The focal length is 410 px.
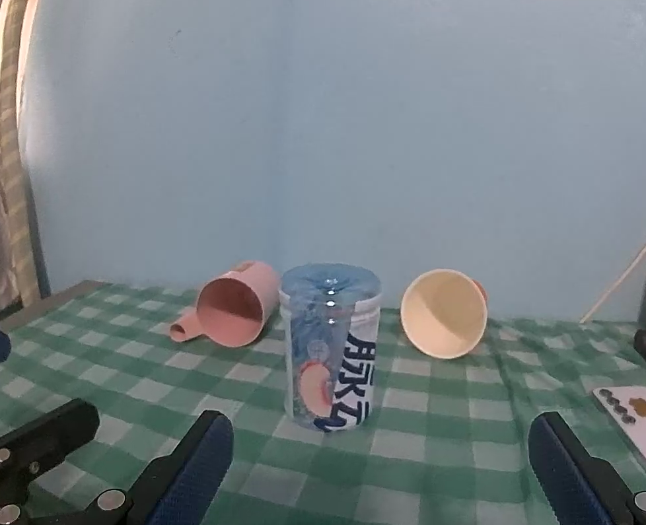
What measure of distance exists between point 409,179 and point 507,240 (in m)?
0.14

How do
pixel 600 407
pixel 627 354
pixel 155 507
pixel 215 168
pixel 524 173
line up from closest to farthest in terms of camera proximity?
pixel 155 507 < pixel 600 407 < pixel 627 354 < pixel 524 173 < pixel 215 168

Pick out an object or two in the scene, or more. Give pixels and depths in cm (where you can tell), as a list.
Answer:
- clear blue printed plastic cup (331, 354)
- cream paper cup (445, 313): 43.1 cm
- handle (189, 325): 40.6 cm

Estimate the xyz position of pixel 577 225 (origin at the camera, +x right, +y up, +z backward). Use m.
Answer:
(0.318, 0.055, -0.443)

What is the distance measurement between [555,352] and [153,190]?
57.6cm

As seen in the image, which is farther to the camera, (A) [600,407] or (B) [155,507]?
(A) [600,407]

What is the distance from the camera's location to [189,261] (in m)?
0.58

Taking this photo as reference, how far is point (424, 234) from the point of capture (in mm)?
495

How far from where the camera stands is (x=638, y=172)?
15.96 inches

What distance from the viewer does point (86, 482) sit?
7.90 inches

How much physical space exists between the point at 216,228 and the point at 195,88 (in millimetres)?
204

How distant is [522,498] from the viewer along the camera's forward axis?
18.8 centimetres

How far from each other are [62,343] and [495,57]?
609 millimetres

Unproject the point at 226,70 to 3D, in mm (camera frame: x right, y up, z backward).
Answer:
(-139, 265, -508)

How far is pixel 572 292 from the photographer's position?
1.513ft

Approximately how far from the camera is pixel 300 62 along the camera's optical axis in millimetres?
483

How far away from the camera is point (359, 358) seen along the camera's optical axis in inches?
10.18

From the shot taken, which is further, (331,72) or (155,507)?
(331,72)
